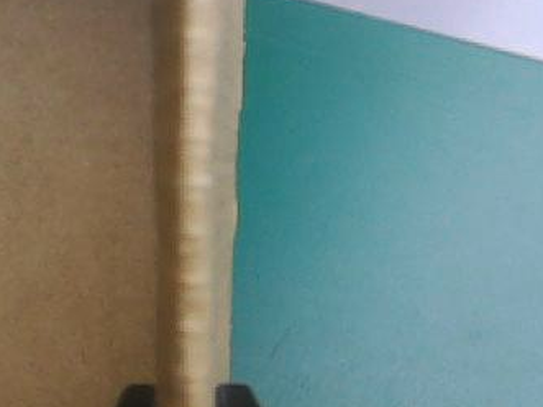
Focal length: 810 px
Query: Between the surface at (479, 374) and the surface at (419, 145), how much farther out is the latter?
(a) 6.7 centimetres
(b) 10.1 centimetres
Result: (b) 10.1 centimetres
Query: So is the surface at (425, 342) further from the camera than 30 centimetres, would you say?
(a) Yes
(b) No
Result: (a) Yes
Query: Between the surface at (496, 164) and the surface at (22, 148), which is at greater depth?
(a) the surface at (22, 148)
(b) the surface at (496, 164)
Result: (b) the surface at (496, 164)
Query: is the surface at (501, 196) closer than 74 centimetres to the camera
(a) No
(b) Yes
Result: (b) Yes
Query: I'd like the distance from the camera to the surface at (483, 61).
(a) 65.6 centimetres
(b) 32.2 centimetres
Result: (a) 65.6 centimetres
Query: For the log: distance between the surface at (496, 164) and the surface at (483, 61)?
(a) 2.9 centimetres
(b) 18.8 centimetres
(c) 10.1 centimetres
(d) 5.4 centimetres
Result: (c) 10.1 centimetres
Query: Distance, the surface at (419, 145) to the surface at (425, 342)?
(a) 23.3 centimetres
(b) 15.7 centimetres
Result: (b) 15.7 centimetres
